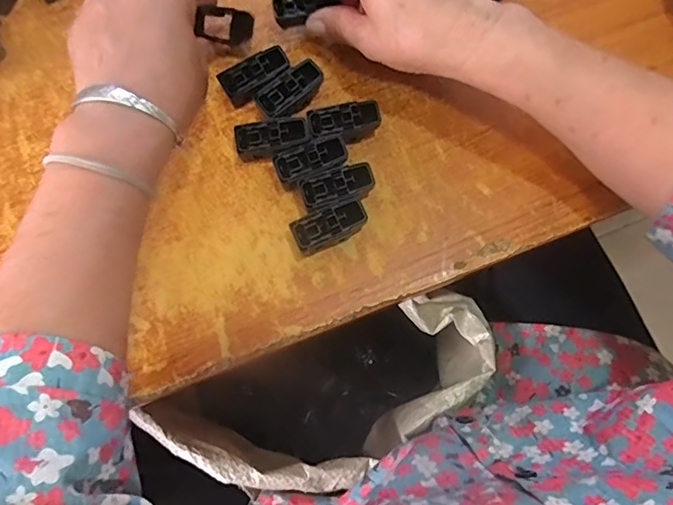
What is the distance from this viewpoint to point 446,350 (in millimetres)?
498

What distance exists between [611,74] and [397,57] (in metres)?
0.123

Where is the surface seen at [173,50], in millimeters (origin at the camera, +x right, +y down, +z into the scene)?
(-94, -116, 296)

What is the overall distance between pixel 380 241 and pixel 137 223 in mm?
159

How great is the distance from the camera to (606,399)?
325 mm

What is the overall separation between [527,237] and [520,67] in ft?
0.381

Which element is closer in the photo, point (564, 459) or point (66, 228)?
point (66, 228)

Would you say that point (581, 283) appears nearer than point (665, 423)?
No

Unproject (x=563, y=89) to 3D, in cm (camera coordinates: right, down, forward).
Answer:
(12.9, -9.2, 29.1)

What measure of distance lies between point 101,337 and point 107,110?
0.119m

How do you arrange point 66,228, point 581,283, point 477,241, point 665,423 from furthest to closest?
point 581,283
point 477,241
point 665,423
point 66,228

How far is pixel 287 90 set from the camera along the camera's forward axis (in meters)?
0.358

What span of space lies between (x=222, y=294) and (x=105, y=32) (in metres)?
0.170

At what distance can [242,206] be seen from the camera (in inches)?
14.08

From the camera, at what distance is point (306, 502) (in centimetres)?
39.4

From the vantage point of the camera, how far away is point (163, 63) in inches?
11.38

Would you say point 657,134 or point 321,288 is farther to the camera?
point 321,288

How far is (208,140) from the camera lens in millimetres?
367

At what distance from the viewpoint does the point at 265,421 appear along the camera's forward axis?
1.907 feet

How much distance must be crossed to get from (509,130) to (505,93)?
0.239ft

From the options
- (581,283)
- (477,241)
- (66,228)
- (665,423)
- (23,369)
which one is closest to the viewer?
(23,369)

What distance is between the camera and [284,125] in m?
0.348

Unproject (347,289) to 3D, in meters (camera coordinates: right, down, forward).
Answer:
(0.007, 0.025, 0.344)
